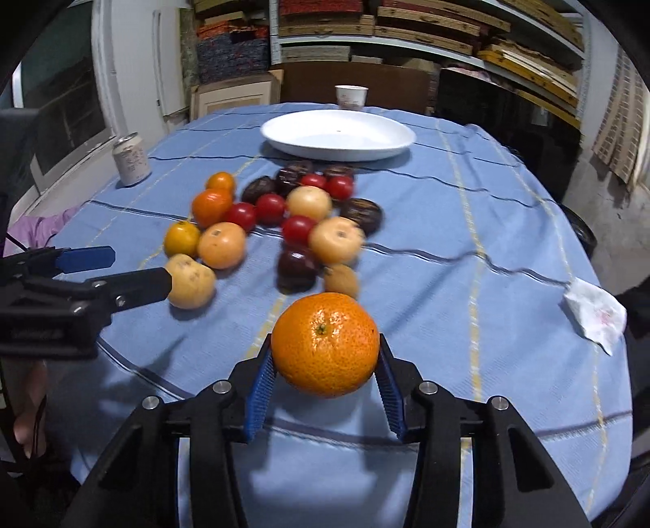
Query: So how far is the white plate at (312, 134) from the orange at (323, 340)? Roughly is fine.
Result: 42 cm
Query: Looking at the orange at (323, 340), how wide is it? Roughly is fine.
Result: 4 cm
